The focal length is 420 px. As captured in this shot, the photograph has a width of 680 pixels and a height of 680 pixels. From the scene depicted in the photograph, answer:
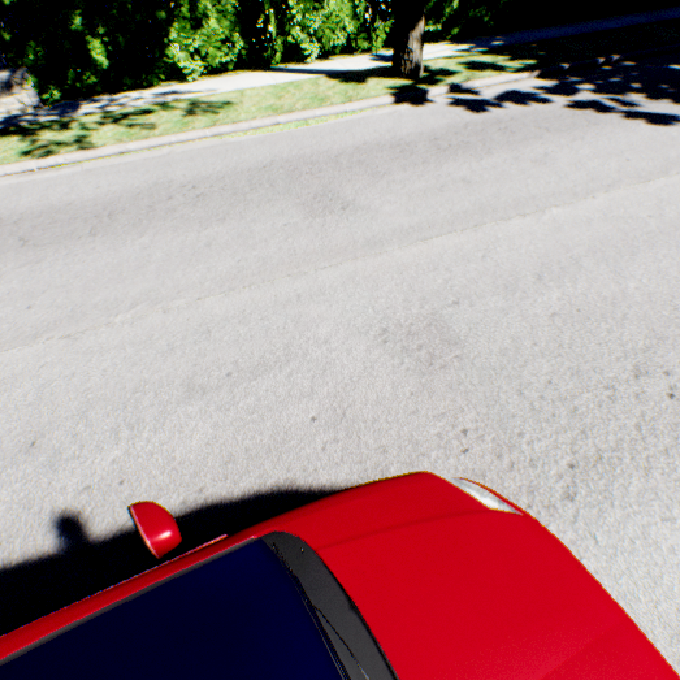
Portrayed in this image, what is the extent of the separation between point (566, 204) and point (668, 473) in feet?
11.8

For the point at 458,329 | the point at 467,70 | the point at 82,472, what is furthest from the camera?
the point at 467,70

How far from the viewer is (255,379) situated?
3.58 m

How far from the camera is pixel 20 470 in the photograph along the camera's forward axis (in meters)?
3.04

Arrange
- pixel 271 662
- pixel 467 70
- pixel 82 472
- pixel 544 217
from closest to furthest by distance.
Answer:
pixel 271 662 → pixel 82 472 → pixel 544 217 → pixel 467 70

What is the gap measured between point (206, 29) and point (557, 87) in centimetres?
751

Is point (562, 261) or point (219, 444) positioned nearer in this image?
point (219, 444)

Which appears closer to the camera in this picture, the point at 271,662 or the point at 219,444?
the point at 271,662

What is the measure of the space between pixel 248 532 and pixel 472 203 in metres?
4.99

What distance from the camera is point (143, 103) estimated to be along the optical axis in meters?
8.32

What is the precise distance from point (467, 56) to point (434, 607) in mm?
11606

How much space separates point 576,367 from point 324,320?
2.23 meters

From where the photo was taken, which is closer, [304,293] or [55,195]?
[304,293]

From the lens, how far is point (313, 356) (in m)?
3.73

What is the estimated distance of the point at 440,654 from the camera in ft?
4.76

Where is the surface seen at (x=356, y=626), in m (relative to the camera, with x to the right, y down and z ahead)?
(0.05, 0.99, 1.49)

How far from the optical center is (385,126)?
7316mm

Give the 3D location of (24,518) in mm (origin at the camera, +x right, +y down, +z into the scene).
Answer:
(-2171, 1214, 2811)

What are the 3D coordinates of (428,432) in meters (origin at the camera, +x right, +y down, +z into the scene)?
(0.66, 0.69, 3.22)

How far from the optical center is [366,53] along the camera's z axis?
10.3 metres

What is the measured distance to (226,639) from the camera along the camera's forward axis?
52.8 inches

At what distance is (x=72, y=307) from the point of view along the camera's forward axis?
424 cm

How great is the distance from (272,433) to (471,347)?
1.90 m
